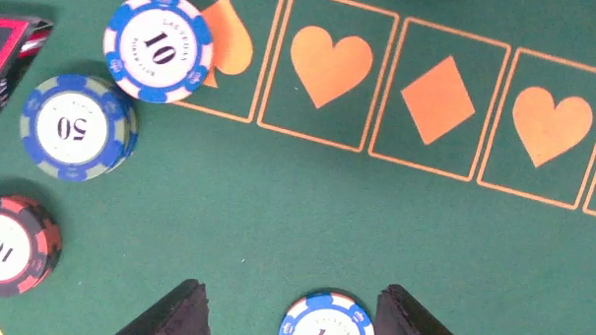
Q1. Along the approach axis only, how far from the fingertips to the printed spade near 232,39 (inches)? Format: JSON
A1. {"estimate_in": 3.3}

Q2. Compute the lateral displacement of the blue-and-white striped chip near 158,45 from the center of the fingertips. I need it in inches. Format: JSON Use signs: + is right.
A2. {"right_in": -2.0}

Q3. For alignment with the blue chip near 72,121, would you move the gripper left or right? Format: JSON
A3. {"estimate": "left"}

